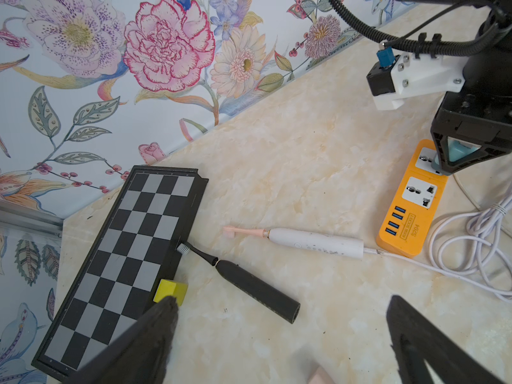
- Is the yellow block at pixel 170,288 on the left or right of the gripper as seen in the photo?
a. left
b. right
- a
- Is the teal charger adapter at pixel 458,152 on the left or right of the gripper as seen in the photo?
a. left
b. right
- b
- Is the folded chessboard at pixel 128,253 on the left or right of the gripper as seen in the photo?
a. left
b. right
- a
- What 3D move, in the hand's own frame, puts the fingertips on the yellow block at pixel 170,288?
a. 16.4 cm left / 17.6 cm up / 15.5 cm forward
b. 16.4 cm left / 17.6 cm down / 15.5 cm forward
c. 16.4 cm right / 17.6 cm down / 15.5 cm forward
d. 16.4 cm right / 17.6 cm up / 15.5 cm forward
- b
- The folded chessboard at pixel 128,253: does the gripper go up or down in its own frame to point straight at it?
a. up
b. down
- b
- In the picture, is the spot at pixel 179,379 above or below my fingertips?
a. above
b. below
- b
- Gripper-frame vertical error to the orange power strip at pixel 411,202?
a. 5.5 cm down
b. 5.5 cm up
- a
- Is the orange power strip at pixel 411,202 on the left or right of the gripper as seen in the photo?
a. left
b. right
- b
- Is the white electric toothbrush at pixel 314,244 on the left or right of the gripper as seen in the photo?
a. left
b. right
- b
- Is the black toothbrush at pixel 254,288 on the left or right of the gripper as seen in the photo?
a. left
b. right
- a
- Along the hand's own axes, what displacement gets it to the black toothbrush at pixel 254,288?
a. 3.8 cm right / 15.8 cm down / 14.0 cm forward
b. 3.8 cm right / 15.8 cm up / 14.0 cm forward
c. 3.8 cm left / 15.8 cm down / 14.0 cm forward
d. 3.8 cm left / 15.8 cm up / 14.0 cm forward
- c
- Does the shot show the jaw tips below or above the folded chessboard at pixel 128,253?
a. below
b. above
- a
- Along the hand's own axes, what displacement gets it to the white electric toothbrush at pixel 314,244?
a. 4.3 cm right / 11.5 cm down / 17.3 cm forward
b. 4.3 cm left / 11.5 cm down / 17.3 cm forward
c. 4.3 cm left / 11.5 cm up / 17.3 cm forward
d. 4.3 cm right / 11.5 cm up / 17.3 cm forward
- a
